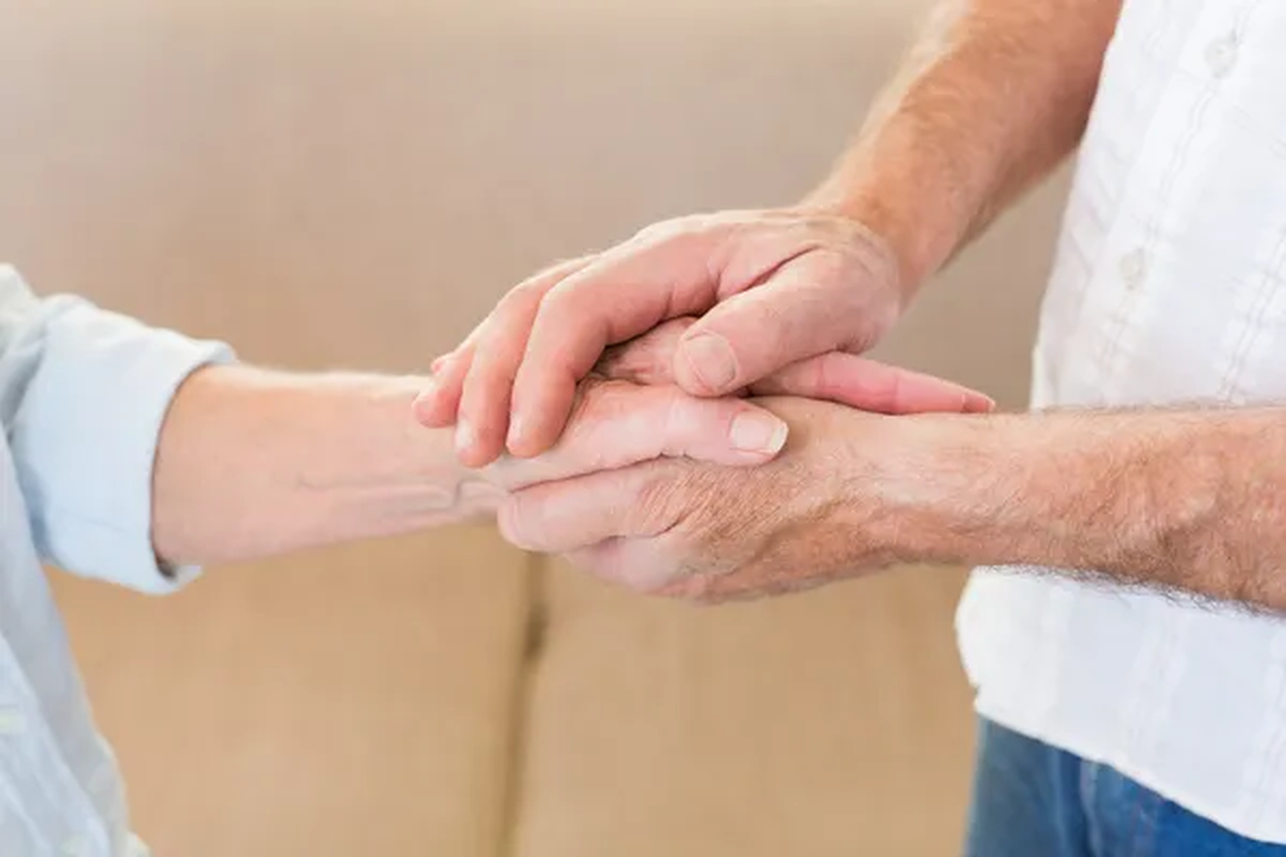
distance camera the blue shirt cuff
730 millimetres
